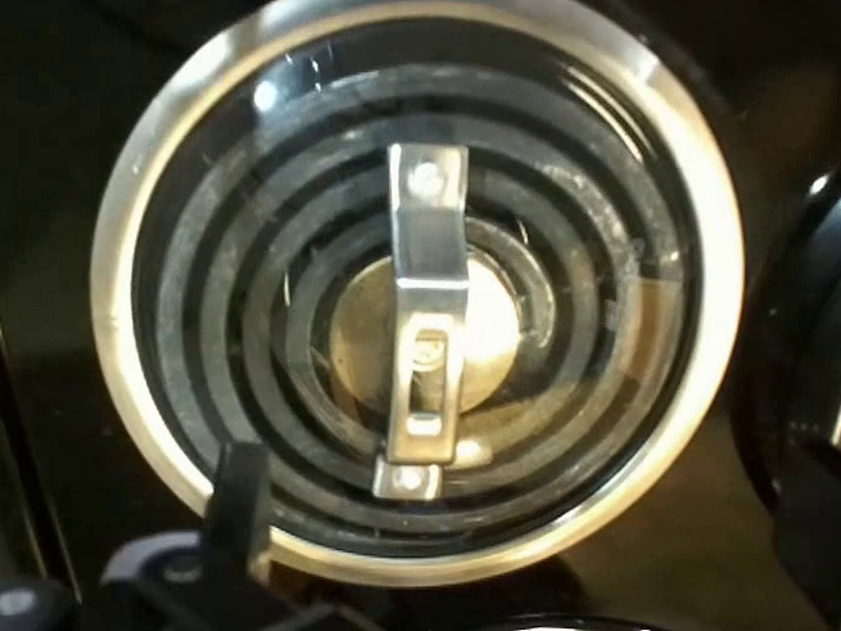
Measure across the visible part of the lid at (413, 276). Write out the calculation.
Physical span: about 17.9 cm
Endpoints: (93, 276), (741, 276)
Apparent span = 741 - 93 = 648 px
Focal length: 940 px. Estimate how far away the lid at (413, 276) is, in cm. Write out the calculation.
Depth = focal length * physical span / apparent span = 940 * 17.9 / 648 = 26.0 cm
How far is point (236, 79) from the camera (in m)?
0.243
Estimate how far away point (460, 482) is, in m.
0.293
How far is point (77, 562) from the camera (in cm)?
31.6
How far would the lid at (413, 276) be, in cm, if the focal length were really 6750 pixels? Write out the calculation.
Depth = focal length * physical span / apparent span = 6750 * 17.9 / 648 = 186.5 cm
